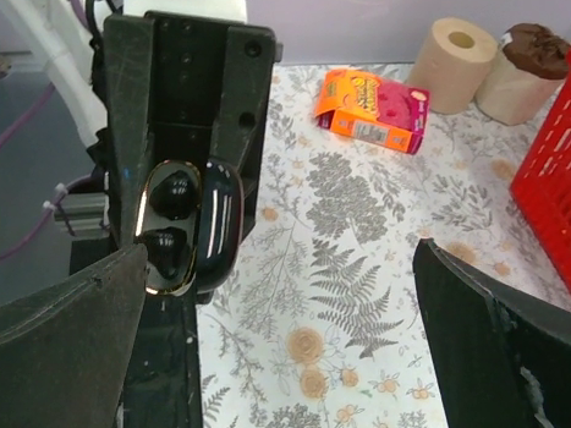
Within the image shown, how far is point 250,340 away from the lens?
0.53 meters

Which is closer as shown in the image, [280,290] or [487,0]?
[280,290]

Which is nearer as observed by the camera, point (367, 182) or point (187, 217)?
point (187, 217)

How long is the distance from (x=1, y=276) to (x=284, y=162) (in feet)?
1.22

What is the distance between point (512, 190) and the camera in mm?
674

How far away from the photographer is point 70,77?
0.45m

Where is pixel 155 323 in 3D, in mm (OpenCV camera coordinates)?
(-141, 119, 529)

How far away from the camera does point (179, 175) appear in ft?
0.61

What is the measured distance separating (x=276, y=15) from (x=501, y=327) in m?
0.77

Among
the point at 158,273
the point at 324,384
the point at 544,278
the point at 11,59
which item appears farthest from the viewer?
the point at 11,59

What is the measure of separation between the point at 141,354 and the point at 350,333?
0.23 meters

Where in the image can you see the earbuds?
(173, 188)

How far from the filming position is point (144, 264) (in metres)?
0.15

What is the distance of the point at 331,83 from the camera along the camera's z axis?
727 millimetres

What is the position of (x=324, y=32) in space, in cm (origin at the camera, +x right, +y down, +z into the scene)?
(6.7, -31.3, 81.3)

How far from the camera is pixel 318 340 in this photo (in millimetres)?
536

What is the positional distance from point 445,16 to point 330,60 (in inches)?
8.38

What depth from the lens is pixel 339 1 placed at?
30.20 inches
